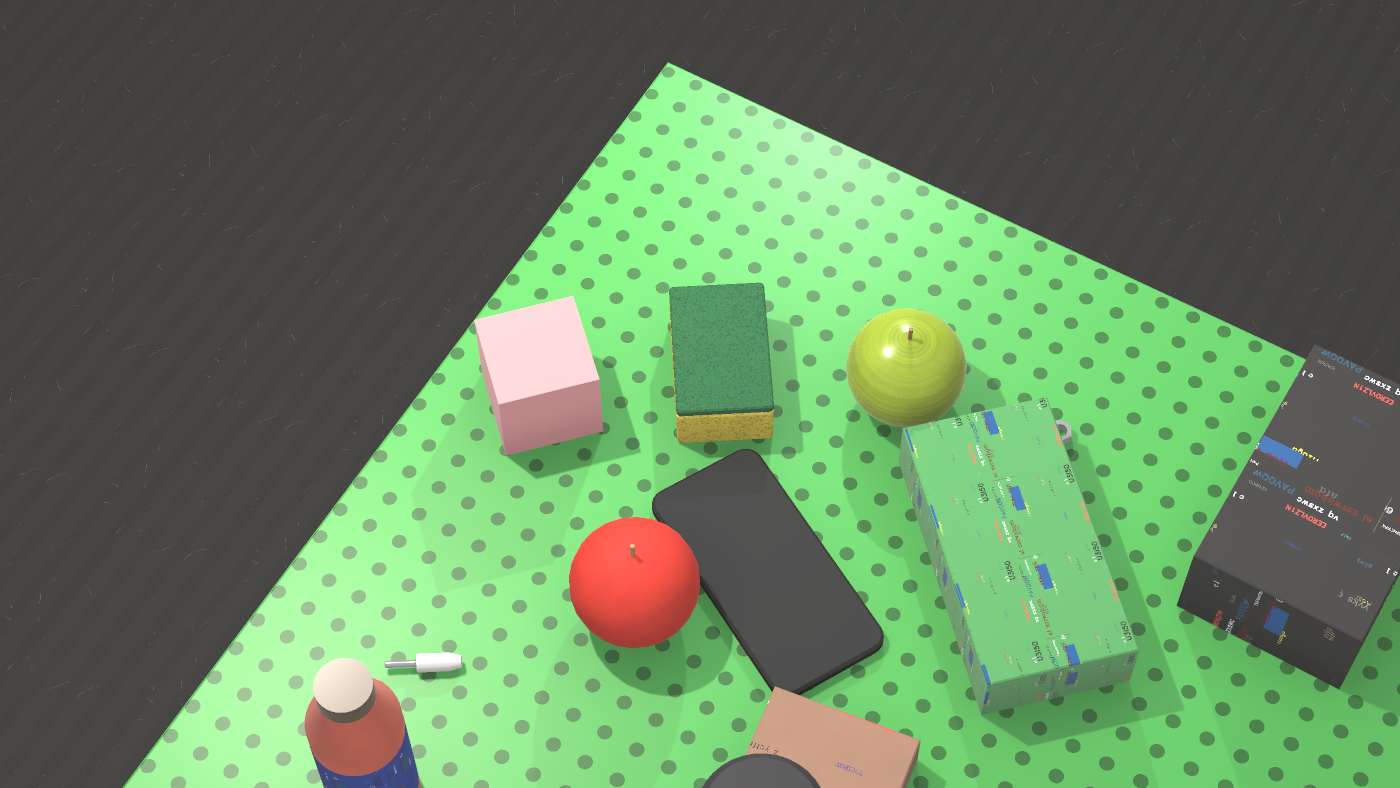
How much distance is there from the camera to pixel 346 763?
4.305 ft

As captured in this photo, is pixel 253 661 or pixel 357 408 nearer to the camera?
pixel 253 661

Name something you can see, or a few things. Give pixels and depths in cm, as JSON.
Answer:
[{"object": "phone", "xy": [769, 573], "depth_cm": 146.8}, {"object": "sponge", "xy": [721, 362], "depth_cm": 150.6}]

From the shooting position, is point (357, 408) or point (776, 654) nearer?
point (776, 654)

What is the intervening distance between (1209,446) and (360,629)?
0.506 m

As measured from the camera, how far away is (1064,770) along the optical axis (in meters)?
1.414

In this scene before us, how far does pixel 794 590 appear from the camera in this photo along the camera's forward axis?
146.2cm

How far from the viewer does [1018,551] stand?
1.437 meters

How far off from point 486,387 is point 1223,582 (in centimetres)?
44.6

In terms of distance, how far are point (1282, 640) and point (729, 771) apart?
0.345m

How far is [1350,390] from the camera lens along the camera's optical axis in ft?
4.805

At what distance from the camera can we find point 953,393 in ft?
4.895

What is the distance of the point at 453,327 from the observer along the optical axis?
7.747 ft

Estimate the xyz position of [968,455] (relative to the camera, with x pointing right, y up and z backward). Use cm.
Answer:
(15.3, -3.5, -146.9)

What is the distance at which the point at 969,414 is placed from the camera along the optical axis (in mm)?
1483

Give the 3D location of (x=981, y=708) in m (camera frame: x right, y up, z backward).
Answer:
(0.156, -0.174, -1.425)

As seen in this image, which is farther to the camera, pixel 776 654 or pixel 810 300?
pixel 810 300

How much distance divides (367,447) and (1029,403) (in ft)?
3.103
